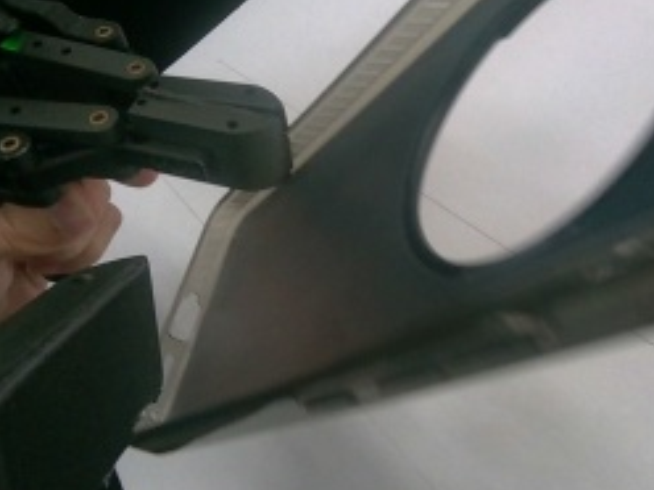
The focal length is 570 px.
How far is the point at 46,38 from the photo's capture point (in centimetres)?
17.4

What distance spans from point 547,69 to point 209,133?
0.712ft

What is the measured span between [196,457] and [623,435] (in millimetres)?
186

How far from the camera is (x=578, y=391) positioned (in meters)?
0.20

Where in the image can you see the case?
(354,259)

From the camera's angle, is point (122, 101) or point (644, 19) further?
point (644, 19)

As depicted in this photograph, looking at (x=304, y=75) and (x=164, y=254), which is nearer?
(x=164, y=254)

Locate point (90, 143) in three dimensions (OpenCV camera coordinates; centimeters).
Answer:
(-6.0, -2.6, 15.4)

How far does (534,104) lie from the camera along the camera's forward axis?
0.29m

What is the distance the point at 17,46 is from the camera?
0.560 ft

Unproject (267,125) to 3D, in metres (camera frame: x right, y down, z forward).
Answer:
(-0.015, -0.030, 0.147)

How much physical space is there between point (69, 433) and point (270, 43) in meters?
0.42

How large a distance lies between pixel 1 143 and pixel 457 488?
0.18 m

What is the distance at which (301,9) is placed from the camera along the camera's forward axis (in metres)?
0.45

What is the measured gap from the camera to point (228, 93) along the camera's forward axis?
0.514 feet

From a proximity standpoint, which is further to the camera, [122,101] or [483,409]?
[483,409]

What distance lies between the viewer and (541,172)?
0.26 meters

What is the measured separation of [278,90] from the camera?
409 millimetres
